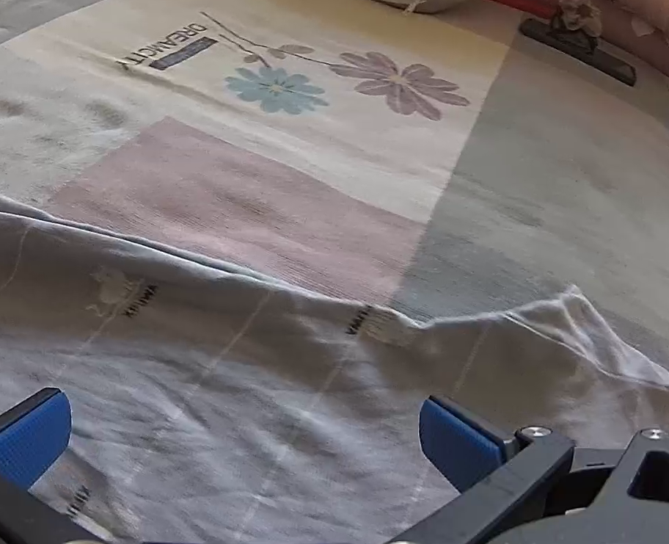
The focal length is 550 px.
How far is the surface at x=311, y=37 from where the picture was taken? Roughly 0.448 metres
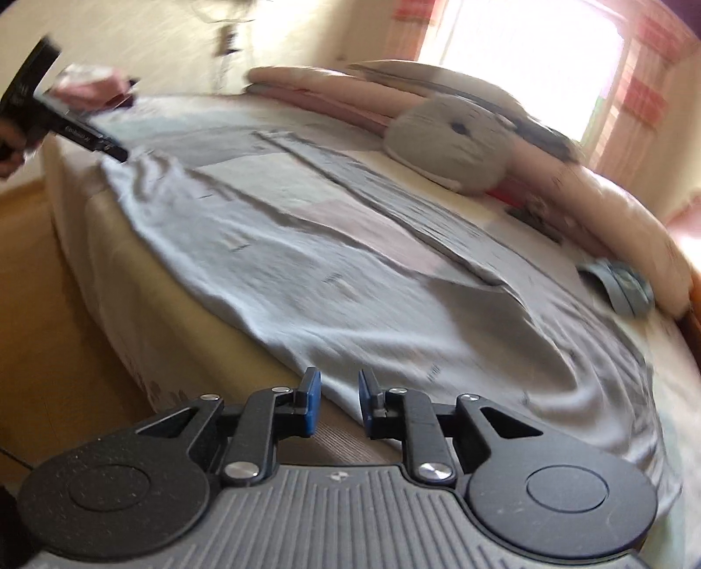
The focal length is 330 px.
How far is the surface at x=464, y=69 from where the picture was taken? Roughly 2.101 metres
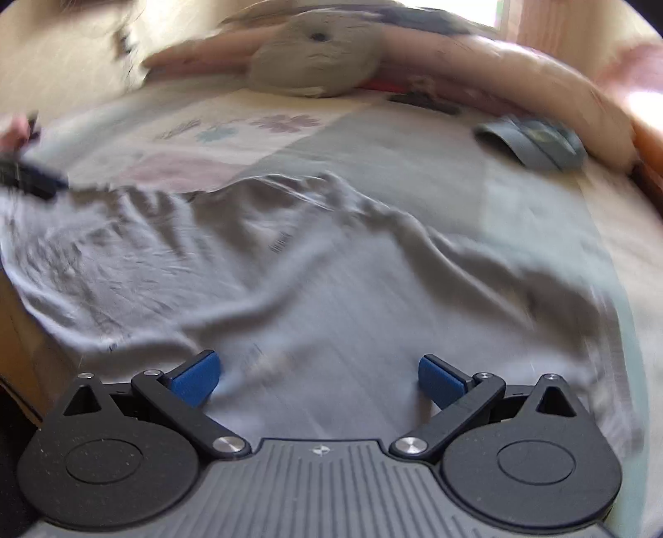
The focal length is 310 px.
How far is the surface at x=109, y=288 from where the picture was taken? Roughly 0.179 metres
